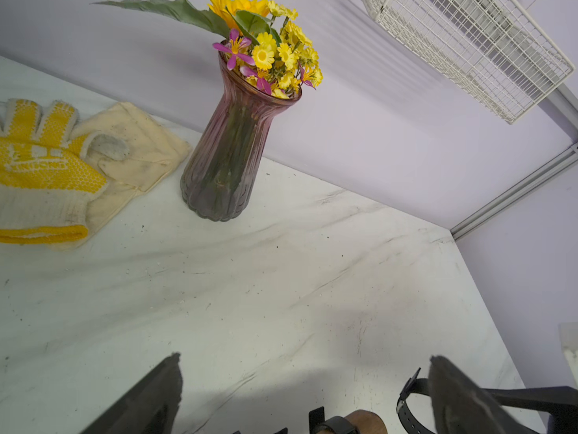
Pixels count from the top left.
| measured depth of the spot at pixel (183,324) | 321 mm. |
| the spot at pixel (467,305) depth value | 623 mm. |
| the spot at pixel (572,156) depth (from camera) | 608 mm. |
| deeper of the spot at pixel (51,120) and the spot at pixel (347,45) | The spot at pixel (347,45). |
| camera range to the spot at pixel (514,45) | 381 mm. |
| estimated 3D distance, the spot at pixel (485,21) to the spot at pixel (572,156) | 491 mm. |
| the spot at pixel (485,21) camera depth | 377 mm. |
